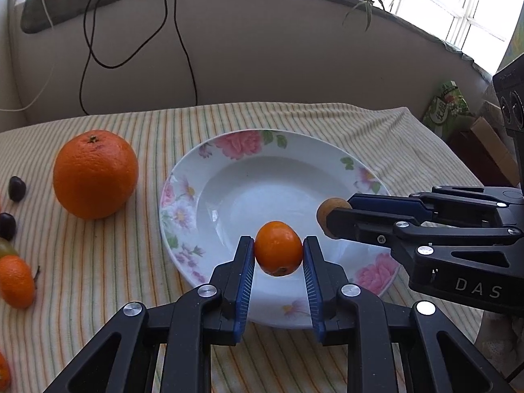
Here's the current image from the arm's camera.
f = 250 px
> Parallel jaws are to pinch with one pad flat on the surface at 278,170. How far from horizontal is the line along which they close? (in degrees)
around 62°
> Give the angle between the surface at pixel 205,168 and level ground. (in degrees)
around 35°
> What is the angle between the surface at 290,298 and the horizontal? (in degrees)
around 36°
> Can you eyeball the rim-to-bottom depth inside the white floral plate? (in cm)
around 3 centimeters
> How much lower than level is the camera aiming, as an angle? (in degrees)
around 47°
